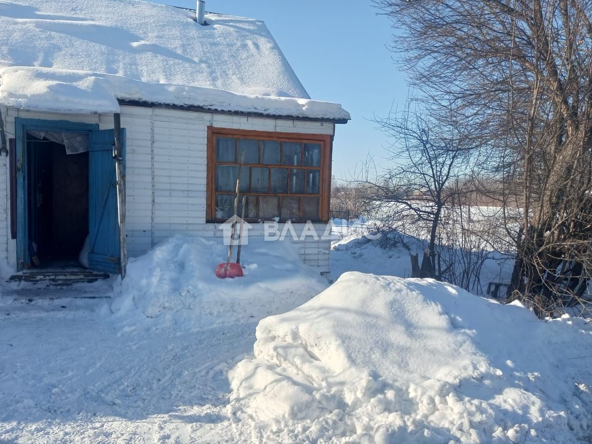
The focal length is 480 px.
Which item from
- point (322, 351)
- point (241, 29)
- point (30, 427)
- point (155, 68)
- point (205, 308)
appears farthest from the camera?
point (241, 29)

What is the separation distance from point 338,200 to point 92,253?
18977 mm

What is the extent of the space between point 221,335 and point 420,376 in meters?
2.70

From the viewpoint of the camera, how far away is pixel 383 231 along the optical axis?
10576 mm

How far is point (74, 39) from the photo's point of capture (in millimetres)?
9059

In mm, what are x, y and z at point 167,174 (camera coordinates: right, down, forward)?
(-2103, -782, 7850)

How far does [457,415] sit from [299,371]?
1.36 metres

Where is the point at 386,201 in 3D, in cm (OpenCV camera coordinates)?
(198, -46, 1043)

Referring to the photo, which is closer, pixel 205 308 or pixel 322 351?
pixel 322 351

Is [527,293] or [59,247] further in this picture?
[59,247]

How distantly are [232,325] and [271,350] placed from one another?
186cm

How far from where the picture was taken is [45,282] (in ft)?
23.3

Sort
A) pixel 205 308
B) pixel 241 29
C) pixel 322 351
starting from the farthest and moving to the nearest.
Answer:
pixel 241 29
pixel 205 308
pixel 322 351

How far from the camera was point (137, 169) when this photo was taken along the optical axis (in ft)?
25.2

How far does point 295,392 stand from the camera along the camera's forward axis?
3.84 meters

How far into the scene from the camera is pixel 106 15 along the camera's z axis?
33.9ft

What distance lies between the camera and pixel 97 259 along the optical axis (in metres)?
7.61

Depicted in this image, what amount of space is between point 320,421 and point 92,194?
227 inches

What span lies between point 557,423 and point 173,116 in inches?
259

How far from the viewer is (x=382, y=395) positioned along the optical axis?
3.81 metres

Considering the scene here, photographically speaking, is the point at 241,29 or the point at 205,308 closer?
the point at 205,308

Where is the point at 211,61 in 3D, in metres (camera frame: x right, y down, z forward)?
(-1.70, -3.23, 9.63)

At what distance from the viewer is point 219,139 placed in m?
8.10
